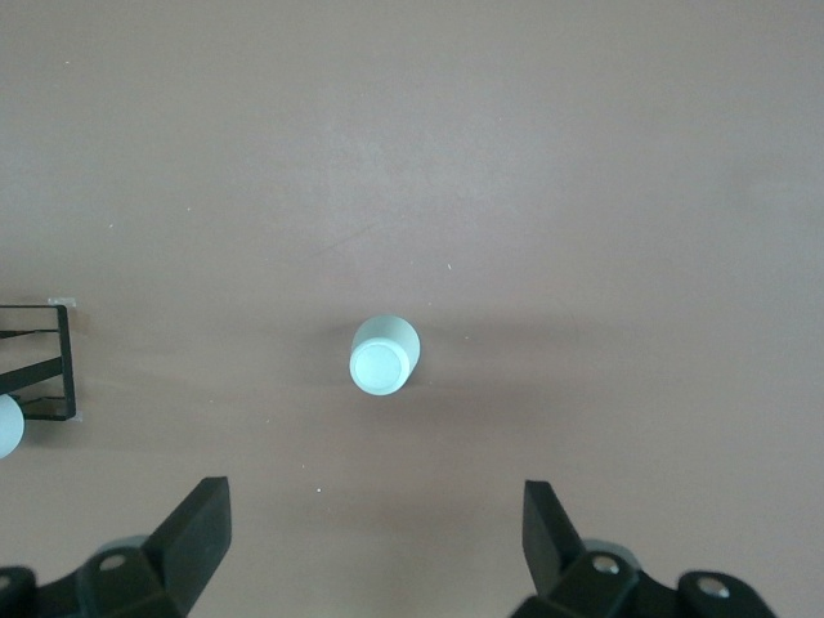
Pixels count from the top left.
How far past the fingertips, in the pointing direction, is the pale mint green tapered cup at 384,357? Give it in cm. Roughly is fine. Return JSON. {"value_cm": 30}
